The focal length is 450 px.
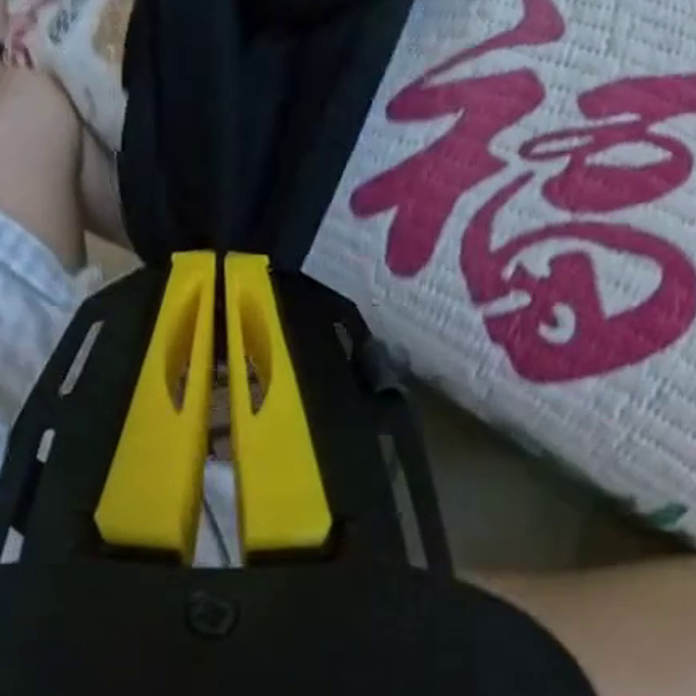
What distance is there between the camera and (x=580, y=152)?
179 mm

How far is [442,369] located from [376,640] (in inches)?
7.44

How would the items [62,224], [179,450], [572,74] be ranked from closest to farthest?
[179,450], [572,74], [62,224]

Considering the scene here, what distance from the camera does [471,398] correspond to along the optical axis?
234 mm

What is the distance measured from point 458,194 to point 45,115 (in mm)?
374

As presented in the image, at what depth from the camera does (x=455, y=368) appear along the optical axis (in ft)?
0.745

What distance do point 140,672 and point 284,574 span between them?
0.069 ft

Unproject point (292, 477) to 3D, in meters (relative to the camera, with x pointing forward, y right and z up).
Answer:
(0.071, -0.008, -0.020)

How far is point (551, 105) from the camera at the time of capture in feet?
0.599

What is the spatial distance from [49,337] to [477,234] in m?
0.270

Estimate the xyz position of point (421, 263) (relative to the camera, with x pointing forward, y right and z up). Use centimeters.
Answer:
(21.7, 3.6, 3.9)

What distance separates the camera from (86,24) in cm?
31.7

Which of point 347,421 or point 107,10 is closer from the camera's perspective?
point 347,421

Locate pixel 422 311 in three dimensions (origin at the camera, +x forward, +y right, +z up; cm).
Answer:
(22.4, 3.7, 1.7)

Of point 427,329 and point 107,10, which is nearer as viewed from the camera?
point 427,329

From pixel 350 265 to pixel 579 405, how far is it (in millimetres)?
129

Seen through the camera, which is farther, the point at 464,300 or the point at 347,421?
the point at 464,300

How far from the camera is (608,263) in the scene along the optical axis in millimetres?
178

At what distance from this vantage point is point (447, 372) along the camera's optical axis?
23.2 centimetres

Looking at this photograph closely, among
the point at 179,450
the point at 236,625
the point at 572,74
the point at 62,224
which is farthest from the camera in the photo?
the point at 62,224

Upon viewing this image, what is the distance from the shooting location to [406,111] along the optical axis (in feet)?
0.684

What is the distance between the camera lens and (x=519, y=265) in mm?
196

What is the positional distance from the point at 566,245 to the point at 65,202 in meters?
0.364
